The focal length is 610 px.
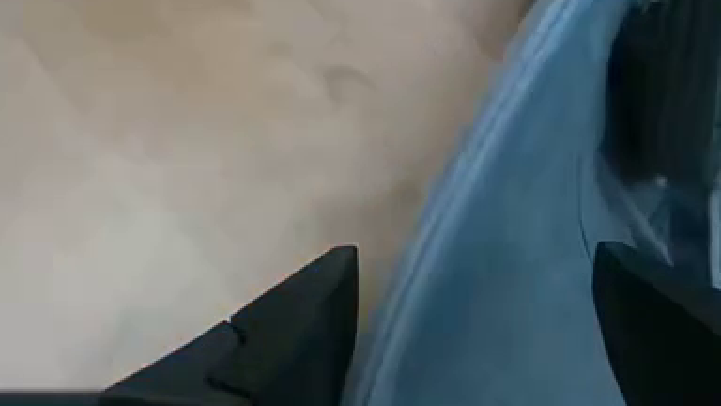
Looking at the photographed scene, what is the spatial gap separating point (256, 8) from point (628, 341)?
0.408 feet

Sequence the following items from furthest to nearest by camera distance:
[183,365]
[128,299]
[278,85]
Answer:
1. [278,85]
2. [128,299]
3. [183,365]

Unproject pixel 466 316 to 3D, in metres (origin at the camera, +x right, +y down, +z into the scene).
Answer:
(0.021, 0.022, 0.120)

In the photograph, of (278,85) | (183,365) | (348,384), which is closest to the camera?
(183,365)

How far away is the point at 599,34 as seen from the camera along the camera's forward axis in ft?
0.402

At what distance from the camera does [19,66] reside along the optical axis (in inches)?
5.56

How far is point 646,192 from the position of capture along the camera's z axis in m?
0.145

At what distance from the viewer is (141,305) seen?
131 millimetres

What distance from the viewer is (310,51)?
163 millimetres

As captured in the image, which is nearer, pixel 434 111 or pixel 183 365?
pixel 183 365

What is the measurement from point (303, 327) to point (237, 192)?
0.248ft

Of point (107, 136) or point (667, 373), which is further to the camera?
point (107, 136)

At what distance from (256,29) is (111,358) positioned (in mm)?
87

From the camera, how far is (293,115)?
6.12 inches

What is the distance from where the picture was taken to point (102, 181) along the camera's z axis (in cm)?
13.7

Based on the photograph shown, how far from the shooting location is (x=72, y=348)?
0.410 ft

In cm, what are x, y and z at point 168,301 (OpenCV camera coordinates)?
(-4.0, 2.0, 13.2)

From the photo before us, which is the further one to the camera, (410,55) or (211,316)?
(410,55)

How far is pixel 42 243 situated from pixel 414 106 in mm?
94

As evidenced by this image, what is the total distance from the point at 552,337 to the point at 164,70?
0.361 feet

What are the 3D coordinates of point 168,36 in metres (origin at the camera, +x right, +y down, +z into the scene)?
(-0.048, -0.042, 0.154)

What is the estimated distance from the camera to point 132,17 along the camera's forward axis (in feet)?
0.501

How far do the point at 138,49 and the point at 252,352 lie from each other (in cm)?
10.7
